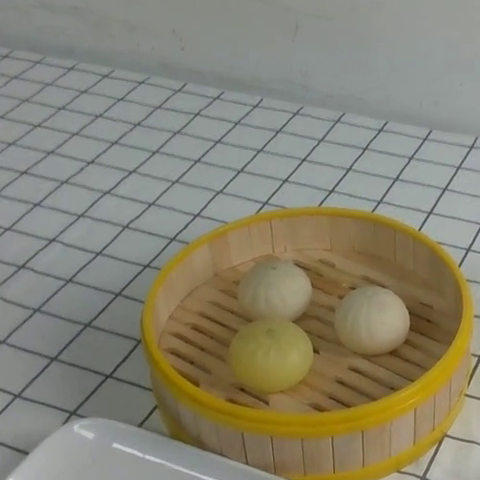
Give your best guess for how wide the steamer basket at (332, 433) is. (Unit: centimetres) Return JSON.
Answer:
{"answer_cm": 22.9}
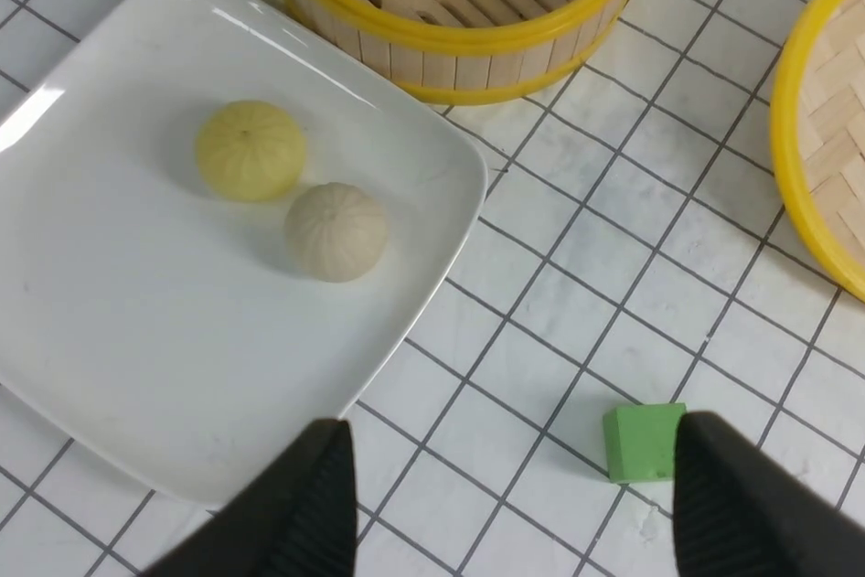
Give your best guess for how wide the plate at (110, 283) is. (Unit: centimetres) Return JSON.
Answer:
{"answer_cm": 24.4}
